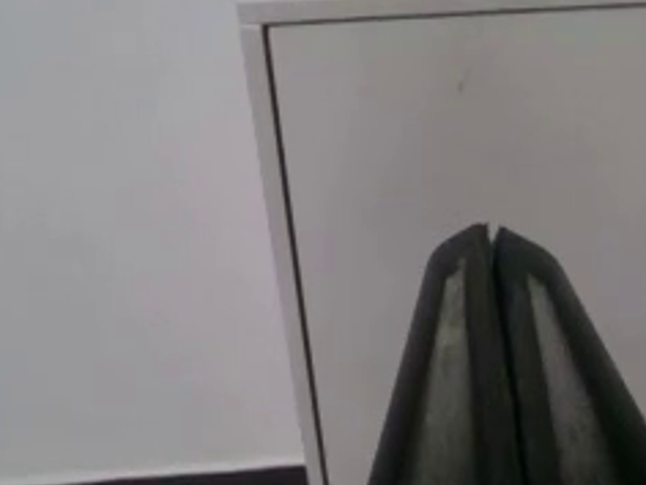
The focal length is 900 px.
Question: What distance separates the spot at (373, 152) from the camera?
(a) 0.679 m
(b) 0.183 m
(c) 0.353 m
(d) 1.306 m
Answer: (c)

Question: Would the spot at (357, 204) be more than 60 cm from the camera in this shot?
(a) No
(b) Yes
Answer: (a)

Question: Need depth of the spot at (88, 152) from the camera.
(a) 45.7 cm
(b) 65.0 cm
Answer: (b)

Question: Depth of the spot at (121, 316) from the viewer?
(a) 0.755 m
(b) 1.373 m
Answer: (a)

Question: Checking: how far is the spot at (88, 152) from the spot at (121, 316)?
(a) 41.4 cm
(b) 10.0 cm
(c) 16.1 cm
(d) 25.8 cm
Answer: (c)

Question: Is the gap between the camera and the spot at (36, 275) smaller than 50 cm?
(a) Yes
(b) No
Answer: (b)

